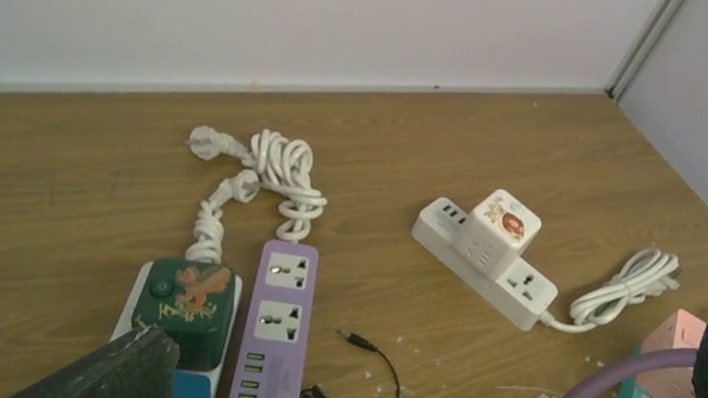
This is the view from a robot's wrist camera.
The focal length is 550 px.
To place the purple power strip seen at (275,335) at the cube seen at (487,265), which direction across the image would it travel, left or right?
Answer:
Right
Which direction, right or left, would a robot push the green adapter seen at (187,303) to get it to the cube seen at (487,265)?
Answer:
Right
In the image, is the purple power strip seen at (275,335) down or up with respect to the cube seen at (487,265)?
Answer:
Down
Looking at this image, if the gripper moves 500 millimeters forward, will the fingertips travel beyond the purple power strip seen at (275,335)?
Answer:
Yes
